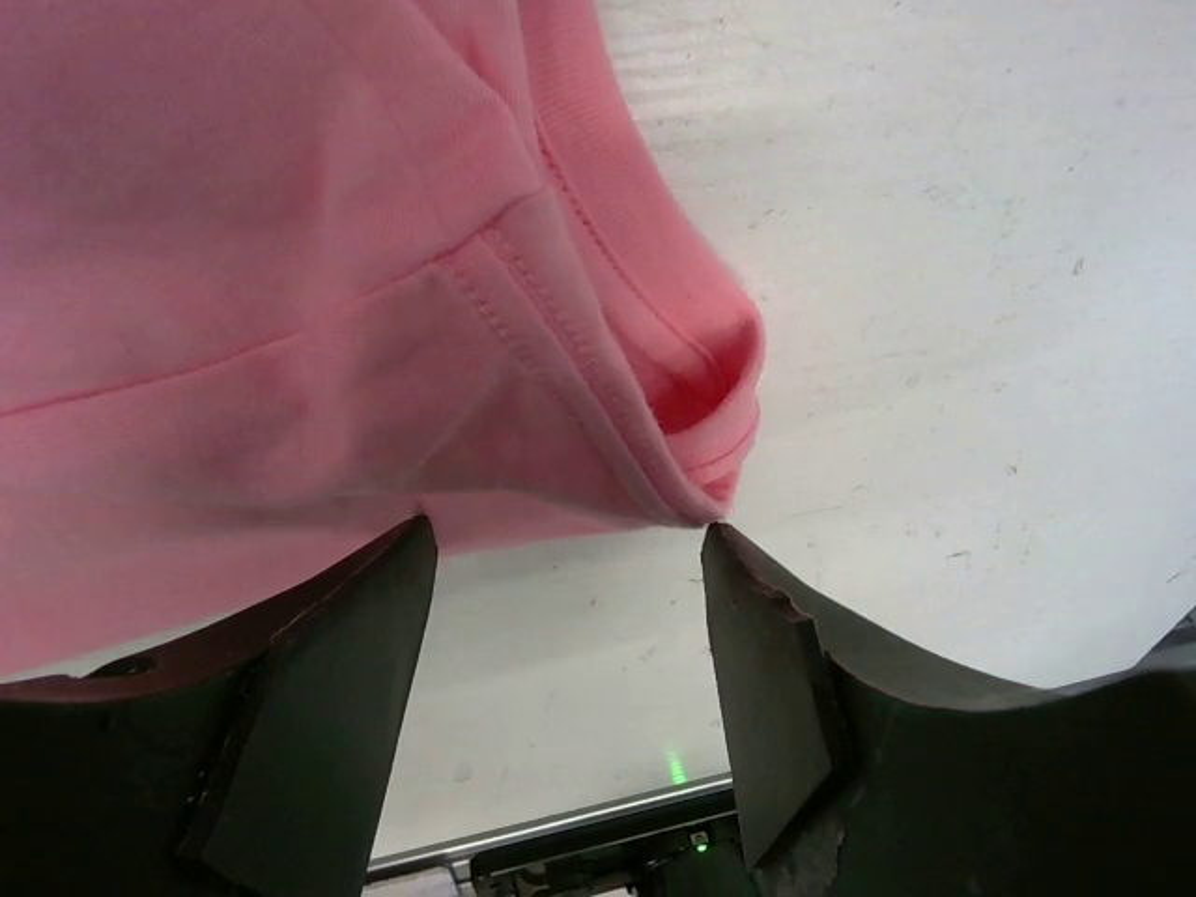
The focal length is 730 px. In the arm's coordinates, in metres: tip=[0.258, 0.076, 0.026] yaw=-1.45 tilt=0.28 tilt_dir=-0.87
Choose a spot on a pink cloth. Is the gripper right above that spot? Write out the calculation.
Pink cloth: pixel (355, 266)
Going straight down, the gripper lands at: (561, 517)
Offset right in the image ~ -0.029 m
Offset up in the image ~ 0.061 m
Image right, in the arm's axes = (cos(yaw), sin(yaw)) = (cos(-1.45), sin(-1.45)) = (0.121, -0.993)
Image up, in the arm's axes = (-sin(yaw), cos(yaw)) = (0.993, 0.121)
Move = offset right * image right + offset up * image up = -0.029 * (0.121, -0.993) + 0.061 * (0.993, 0.121) = (0.057, 0.036) m
Goal = tip + move = (0.258, 0.076) + (0.057, 0.036) = (0.315, 0.112) m
Distance to move = sqrt(0.057**2 + 0.036**2) = 0.067 m
Lined up (within 0.02 m)? 0.067 >= 0.02, so no
